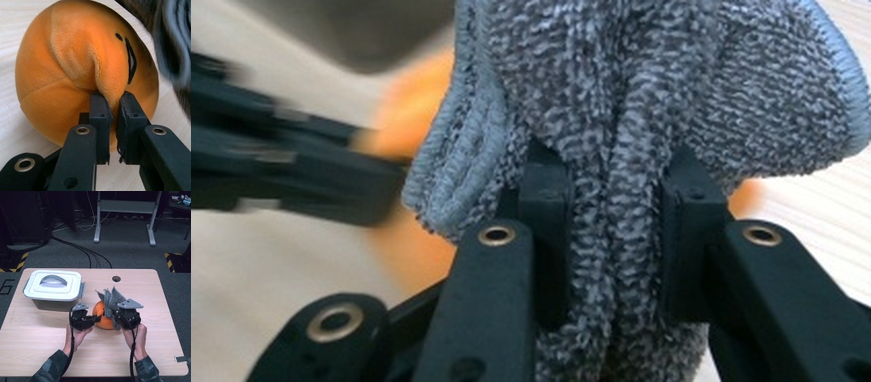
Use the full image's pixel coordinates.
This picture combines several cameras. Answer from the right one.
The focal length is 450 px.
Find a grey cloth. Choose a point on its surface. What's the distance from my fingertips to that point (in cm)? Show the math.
Where the fingertips would meet: pixel (598, 161), depth ≈ 11.2 cm
Grey cloth: pixel (643, 43), depth ≈ 8.3 cm
Ahead = object depth - fingertip depth = 8.3 - 11.2 = -2.9 cm
Right of the fingertips ≈ 0.6 cm
Down from the fingertips ≈ -2.3 cm
Straight-line distance = sqrt(ahead^2 + right^2 + down^2) = sqrt((-2.9)^2 + 0.6^2 + (-2.3)^2) = 3.7 cm
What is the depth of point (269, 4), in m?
0.338
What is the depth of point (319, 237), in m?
0.231
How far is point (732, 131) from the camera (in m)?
0.094
